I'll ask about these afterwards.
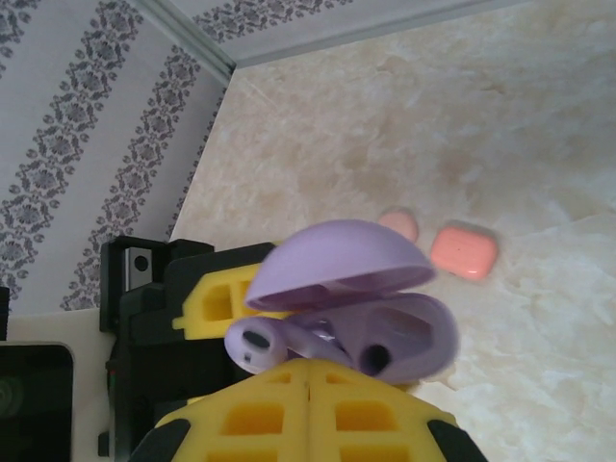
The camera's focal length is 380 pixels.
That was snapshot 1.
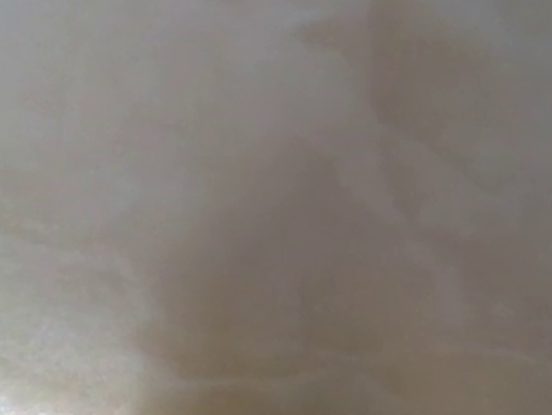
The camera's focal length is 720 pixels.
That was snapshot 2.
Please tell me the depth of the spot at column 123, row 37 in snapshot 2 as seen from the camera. 3.3 inches
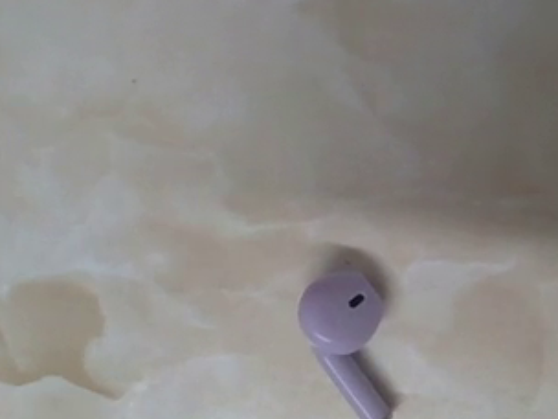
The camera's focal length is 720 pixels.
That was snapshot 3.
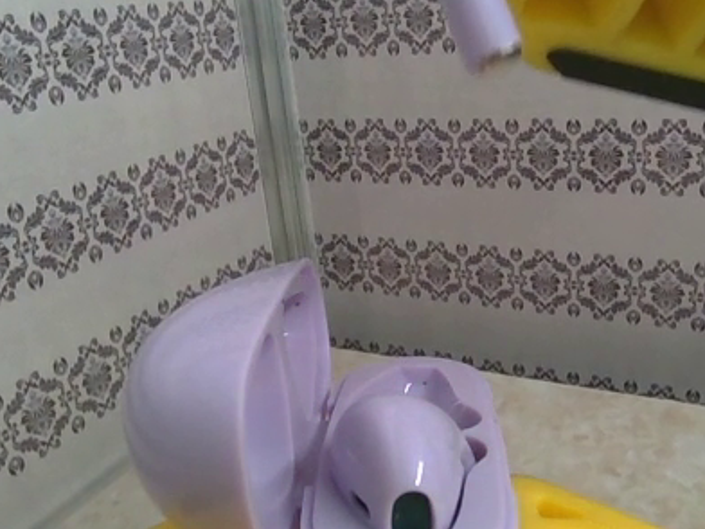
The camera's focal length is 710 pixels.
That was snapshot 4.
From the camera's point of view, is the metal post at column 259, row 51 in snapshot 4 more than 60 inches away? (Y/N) N
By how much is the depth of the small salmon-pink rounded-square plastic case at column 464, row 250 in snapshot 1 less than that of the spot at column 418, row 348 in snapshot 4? 18.1 inches
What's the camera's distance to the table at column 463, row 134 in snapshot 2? 3.3 inches
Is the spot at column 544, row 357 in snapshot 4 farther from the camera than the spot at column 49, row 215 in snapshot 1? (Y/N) Y
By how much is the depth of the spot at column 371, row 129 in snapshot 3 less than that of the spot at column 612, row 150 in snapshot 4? 19.1 inches
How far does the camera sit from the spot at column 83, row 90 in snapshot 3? 6.4 inches
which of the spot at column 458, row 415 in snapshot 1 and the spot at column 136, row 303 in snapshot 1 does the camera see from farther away the spot at column 458, row 415 in snapshot 1
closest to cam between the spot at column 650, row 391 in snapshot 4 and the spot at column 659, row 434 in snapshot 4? the spot at column 659, row 434 in snapshot 4
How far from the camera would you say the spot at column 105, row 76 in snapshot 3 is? 6.3 inches
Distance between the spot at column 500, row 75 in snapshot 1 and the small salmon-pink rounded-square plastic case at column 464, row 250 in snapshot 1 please 8.4 inches
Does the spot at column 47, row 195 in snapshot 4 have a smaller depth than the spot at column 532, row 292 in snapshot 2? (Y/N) N
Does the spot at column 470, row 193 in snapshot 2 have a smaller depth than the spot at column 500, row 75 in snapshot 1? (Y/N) Y
